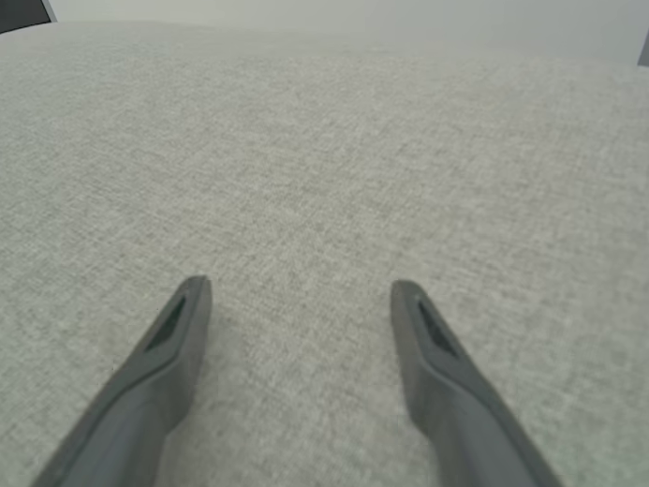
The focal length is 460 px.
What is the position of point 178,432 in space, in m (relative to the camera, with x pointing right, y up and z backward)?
(-0.028, -0.036, -0.085)

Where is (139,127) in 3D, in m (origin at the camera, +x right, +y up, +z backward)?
(-0.078, 0.049, -0.192)

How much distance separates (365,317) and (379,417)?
2.4cm

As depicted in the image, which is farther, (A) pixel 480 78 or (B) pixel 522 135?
(A) pixel 480 78

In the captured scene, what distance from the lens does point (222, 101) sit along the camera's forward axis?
0.206 metres

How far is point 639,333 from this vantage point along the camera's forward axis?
0.093m

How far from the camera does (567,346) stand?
0.303ft

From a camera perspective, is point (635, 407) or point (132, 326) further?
point (132, 326)

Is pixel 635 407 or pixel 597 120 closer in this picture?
pixel 635 407

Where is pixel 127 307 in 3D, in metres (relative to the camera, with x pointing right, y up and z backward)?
(-0.049, -0.016, -0.112)

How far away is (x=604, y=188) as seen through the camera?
0.131 meters

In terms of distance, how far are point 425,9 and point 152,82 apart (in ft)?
1.340

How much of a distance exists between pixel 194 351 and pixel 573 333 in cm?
7.6

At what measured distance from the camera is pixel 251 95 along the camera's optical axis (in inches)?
8.19

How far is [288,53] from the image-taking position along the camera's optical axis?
9.83 inches

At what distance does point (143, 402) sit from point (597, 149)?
149 mm

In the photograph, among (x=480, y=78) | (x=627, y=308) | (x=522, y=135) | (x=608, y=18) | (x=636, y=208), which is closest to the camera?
(x=627, y=308)

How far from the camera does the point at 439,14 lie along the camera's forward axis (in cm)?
53.4

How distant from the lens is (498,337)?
95mm

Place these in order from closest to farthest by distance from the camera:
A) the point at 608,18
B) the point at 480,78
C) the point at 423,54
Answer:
the point at 480,78
the point at 423,54
the point at 608,18

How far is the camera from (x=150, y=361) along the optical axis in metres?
0.078

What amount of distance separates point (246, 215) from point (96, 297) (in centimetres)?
4.7

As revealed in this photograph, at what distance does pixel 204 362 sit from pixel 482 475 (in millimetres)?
59
